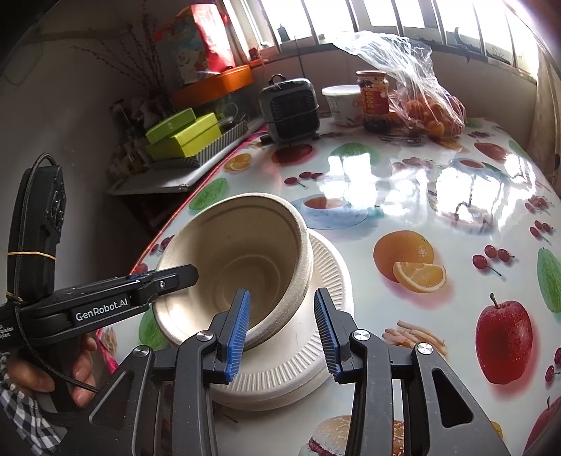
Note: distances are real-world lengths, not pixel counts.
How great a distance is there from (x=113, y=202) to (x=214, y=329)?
44.76 inches

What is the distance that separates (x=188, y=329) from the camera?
14.1cm

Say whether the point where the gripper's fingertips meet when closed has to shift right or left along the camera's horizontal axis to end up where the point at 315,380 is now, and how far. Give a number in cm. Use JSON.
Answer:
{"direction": "right", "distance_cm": 2.3}

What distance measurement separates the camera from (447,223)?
19.5cm

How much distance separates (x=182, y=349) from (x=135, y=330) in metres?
0.23

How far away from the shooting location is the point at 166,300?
14.8 centimetres

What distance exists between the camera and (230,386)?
13.0cm

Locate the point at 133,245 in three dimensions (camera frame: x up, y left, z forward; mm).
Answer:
(-38, 799, 988)

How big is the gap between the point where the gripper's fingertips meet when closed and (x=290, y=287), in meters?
0.02

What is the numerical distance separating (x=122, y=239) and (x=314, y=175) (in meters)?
1.07

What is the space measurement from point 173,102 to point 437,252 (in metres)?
0.92

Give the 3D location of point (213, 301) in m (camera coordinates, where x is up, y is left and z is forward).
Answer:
(-0.056, 0.059, 0.180)

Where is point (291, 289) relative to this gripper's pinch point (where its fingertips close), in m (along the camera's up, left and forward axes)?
(0.009, -0.005, -0.015)

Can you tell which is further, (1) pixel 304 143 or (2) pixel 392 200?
(1) pixel 304 143

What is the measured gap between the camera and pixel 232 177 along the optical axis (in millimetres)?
401

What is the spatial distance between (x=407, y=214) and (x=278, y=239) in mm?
161

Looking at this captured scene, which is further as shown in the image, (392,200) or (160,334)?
(392,200)

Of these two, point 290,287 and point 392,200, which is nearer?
point 290,287

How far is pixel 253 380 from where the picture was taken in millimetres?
130

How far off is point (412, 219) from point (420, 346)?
0.627 ft

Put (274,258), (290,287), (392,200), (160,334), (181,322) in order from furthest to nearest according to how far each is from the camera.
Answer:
(392,200), (160,334), (274,258), (181,322), (290,287)

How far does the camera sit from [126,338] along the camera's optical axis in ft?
0.70

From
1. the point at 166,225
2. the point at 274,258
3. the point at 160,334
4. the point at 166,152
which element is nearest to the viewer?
the point at 274,258

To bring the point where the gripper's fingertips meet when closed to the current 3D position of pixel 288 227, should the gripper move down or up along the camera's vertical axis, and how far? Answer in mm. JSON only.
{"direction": "up", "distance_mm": 45}

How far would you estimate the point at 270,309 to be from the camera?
16.3 centimetres

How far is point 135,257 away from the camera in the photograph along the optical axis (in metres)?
1.00

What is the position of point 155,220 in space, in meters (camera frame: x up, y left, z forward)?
(0.089, 0.593, 0.907)
